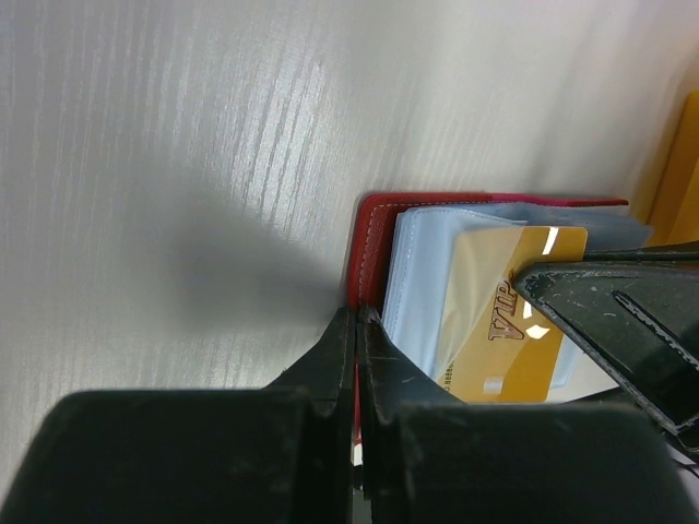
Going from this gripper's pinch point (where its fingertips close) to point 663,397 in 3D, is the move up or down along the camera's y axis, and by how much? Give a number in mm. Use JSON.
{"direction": "down", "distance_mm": 32}

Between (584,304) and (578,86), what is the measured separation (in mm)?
82

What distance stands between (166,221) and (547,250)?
0.14 metres

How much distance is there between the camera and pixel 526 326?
0.18 meters

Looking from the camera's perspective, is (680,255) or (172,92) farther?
(680,255)

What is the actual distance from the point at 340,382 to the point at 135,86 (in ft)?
0.24

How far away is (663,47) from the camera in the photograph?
17.6 centimetres

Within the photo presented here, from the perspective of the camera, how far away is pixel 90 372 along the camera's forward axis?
108 millimetres

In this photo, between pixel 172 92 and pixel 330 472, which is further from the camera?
pixel 172 92

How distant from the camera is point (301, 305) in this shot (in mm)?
135

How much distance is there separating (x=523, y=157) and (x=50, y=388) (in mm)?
166

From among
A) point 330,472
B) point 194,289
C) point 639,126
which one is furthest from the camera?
point 639,126

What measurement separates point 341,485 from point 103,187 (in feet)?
0.25

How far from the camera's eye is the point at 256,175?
10.8 centimetres

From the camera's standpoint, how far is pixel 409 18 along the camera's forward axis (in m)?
0.11

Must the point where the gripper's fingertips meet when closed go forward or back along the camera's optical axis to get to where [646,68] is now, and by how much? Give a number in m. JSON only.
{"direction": "forward", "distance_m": 0.027}

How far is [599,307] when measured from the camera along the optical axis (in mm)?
161

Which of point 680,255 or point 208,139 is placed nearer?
point 208,139

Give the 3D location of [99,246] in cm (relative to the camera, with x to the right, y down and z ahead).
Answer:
(-5.8, -0.4, 9.6)

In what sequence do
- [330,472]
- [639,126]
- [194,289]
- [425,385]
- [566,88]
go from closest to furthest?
[330,472] < [425,385] < [194,289] < [566,88] < [639,126]

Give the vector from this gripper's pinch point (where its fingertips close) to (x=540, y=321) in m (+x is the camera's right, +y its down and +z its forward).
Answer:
(0.077, 0.006, 0.030)

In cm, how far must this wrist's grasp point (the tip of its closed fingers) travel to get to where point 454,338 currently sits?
4.4

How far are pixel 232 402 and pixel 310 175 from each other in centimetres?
9.0

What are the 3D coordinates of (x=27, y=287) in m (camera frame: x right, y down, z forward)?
(-0.071, 0.005, 0.092)

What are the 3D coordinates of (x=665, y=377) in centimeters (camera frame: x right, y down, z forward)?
(11.7, 4.3, 15.9)

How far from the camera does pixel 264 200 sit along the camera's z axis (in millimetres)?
113

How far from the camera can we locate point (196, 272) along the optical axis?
111 mm
